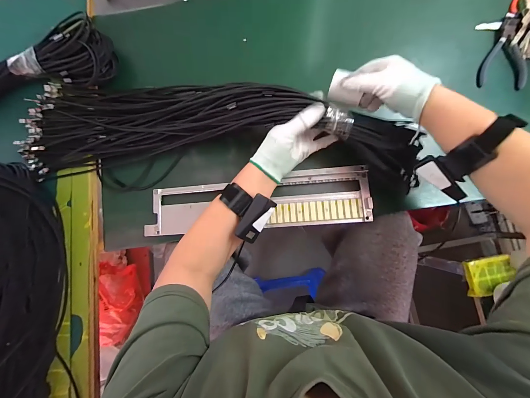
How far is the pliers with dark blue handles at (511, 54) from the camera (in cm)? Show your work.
Opposite edges: (516, 16), (516, 90)
Actual span ≈ 13.7 cm
Span in pixels = 90 − 16 = 74 px
Focal length ≈ 240 px
Depth = focal length × actual span ÷ span in pixels = 240 × 13.7 ÷ 74 = 44.4 cm
